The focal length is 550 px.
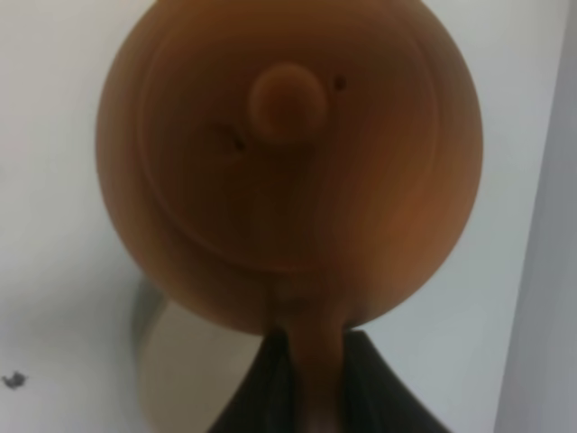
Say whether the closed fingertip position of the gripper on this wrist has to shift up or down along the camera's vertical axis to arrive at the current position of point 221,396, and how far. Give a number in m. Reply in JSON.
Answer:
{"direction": "down", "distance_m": 0.050}

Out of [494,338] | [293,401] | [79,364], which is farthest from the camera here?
[494,338]

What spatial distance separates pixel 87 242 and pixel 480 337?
296 mm

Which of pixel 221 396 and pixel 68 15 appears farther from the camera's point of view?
pixel 221 396

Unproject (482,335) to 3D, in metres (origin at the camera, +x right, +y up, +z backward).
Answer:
(0.138, -0.084, -0.397)

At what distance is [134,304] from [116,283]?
13mm

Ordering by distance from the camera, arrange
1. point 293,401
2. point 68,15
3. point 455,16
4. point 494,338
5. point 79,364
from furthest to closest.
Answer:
1. point 494,338
2. point 455,16
3. point 79,364
4. point 68,15
5. point 293,401

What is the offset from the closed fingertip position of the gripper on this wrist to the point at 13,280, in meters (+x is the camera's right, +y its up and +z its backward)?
(-0.098, 0.009, -0.071)

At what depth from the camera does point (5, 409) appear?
0.204 m

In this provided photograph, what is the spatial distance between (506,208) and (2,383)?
0.979 ft

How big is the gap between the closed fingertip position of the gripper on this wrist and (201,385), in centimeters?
12.9

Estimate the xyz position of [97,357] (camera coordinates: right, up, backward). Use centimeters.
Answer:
(-7.7, -5.6, -22.1)

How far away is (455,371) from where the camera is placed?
0.391 meters

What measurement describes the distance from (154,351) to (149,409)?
0.082ft

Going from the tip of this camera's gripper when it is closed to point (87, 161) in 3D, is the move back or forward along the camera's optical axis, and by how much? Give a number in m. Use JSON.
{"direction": "forward", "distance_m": 0.074}

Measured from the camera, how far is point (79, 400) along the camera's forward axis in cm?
22.3

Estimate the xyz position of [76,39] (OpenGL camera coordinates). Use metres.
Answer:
(-0.069, 0.058, -0.179)

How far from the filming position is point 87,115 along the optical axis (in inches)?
7.44

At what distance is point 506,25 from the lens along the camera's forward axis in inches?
11.76

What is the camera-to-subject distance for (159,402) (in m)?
0.225

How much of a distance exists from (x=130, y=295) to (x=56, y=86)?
3.34 inches

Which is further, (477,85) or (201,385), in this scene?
(477,85)

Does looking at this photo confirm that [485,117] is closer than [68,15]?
No

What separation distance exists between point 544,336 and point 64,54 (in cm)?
42.7

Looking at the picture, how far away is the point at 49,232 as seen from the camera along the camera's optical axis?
193mm

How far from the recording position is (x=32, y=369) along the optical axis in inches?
8.11

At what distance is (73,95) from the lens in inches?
7.25
